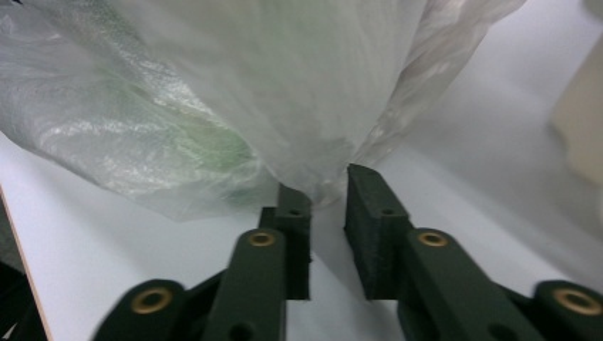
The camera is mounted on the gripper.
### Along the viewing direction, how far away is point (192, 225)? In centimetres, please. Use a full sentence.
Measured from the camera, point (192, 225) is 11.4 centimetres away.

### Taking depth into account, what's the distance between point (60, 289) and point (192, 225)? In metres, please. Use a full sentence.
The estimated distance from point (192, 225) to point (60, 289) is 0.058 metres.

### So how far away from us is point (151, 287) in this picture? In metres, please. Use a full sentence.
From the lens, point (151, 287) is about 0.059 metres away.

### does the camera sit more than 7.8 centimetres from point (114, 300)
yes

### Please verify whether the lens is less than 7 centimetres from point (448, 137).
no

